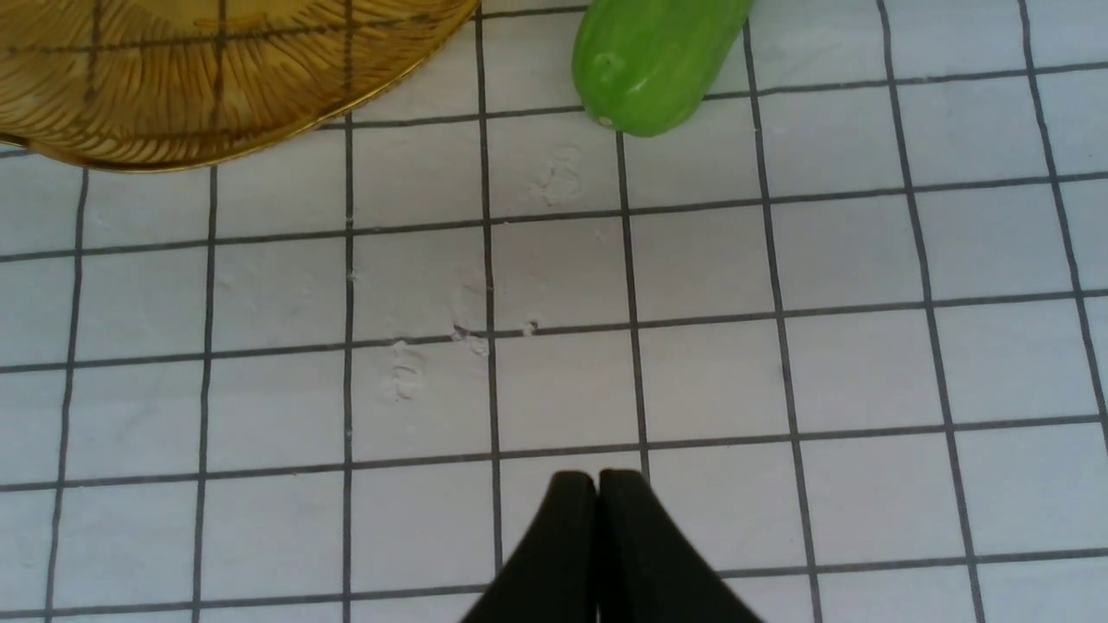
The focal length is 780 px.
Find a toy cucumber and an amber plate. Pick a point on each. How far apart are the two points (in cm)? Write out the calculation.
Toy cucumber: at (652, 46), depth ~ 24.0 cm
Amber plate: at (156, 85), depth ~ 29.0 cm
Difference across the image ~ 17.7 cm
Depth difference = 29.0 - 24.0 = 5.0 cm
Total distance = sqrt(difference across the image**2 + depth difference**2) = sqrt(17.7**2 + 5.0**2) = 18.4 cm
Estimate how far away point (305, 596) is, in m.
0.251
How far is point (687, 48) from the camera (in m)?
0.243
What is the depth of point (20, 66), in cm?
28.7
